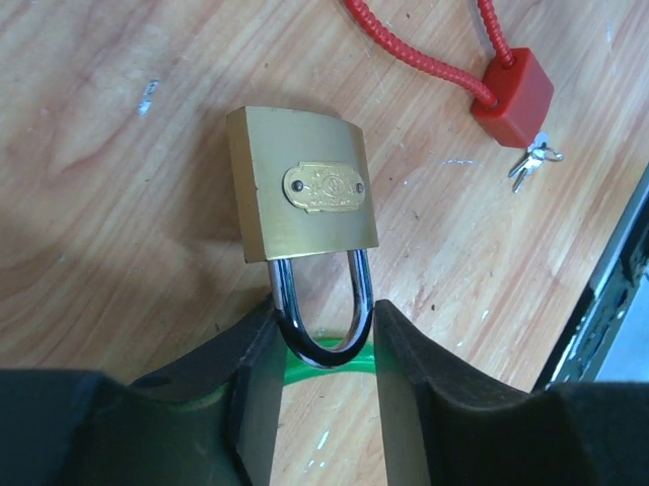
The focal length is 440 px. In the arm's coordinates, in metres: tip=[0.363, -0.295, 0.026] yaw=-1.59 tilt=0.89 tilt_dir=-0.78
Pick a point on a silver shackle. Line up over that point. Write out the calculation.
Silver shackle: at (318, 356)
Spot straight below the gripper: (306, 291)
Offset right in the picture: about -0.019 m, ignoring height (the point only appears right of the landing spot because of the viewpoint)
Offset up in the picture: about -0.006 m
Picture right, in the arm's axes = (cos(yaw), sin(yaw)) = (cos(-1.59), sin(-1.59)) = (-0.019, -1.000)
Picture up, in the arm's axes = (-sin(yaw), cos(yaw)) = (1.000, -0.019)
Move = offset right * picture right + offset up * picture up = -0.019 * (-0.019, -1.000) + (-0.006) * (1.000, -0.019) = (-0.006, 0.019) m
Target = tip + move = (0.363, -0.295) + (-0.006, 0.019) = (0.357, -0.276) m
Distance to move = sqrt((-0.006)^2 + 0.019^2) = 0.01992 m
Lined up before the move (within 0.02 m)? 0.01992 < 0.02, so yes
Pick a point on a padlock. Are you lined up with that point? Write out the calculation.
Padlock: at (297, 149)
Spot straight below the gripper: (306, 291)
Offset right in the picture: about -0.020 m
Offset up in the picture: about 0.052 m
Picture right, in the arm's axes = (cos(yaw), sin(yaw)) = (cos(-1.59), sin(-1.59)) = (-0.019, -1.000)
Picture up, in the arm's axes = (-sin(yaw), cos(yaw)) = (1.000, -0.019)
Move = offset right * picture right + offset up * picture up = -0.020 * (-0.019, -1.000) + 0.052 * (1.000, -0.019) = (0.052, 0.019) m
Target = tip + move = (0.363, -0.295) + (0.052, 0.019) = (0.415, -0.276) m
Distance to move = sqrt(0.052^2 + 0.019^2) = 0.055 m
Lined up (within 0.02 m)? 0.055 >= 0.02, so no
